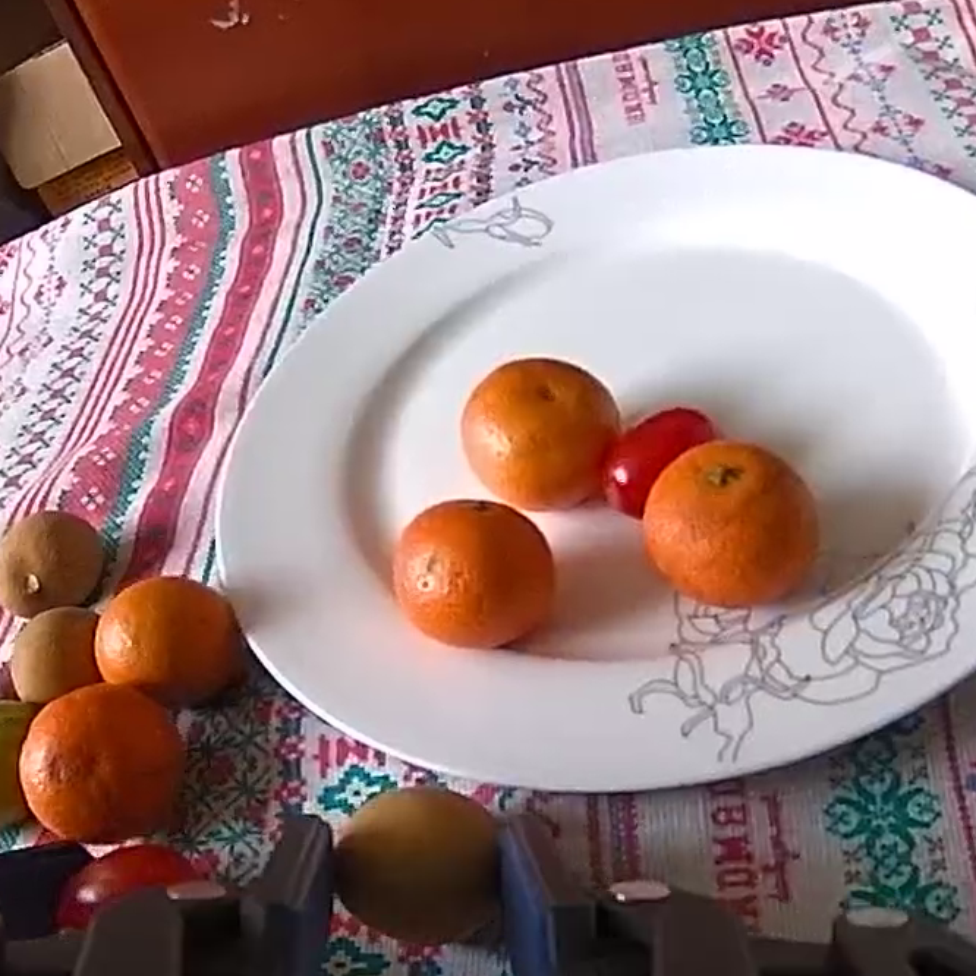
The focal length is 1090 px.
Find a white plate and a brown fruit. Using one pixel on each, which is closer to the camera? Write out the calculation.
White plate: at (793, 305), depth ≈ 25.2 cm
Brown fruit: at (416, 860), depth ≈ 14.0 cm
Compare the depths: 14.0 < 25.2
Answer: brown fruit
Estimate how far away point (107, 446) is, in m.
0.317
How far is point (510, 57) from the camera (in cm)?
37.5
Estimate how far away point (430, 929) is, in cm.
14.1
